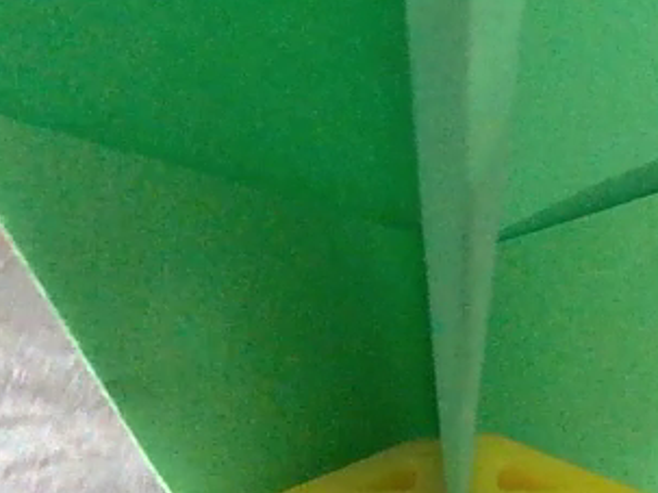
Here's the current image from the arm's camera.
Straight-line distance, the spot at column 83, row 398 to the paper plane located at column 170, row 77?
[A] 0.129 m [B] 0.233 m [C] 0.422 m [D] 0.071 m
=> D
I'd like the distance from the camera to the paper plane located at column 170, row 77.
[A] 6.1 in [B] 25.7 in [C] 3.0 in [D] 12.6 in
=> C
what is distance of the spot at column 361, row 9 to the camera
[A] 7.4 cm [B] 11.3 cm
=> A
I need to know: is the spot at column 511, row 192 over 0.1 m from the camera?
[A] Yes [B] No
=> B
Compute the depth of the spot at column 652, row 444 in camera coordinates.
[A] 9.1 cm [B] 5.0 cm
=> A
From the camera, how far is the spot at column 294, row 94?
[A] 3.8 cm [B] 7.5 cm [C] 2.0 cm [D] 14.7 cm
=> B
